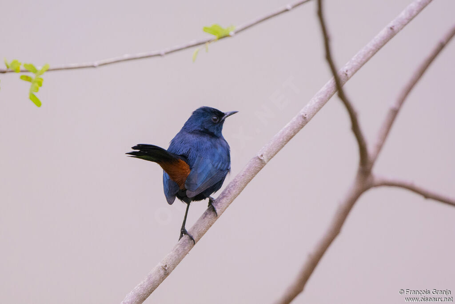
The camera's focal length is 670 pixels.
Can you tell how far the bird @ (192, 159) is from the camera, in cm? Tell me briefly.
Estimated at 59.4 cm.

